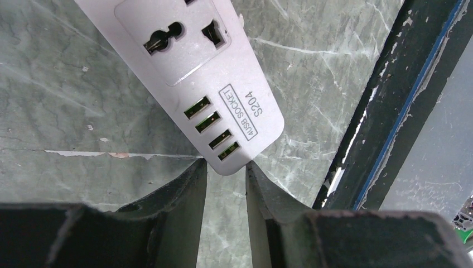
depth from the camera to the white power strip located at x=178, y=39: 97 mm
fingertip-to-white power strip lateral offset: left 17 mm
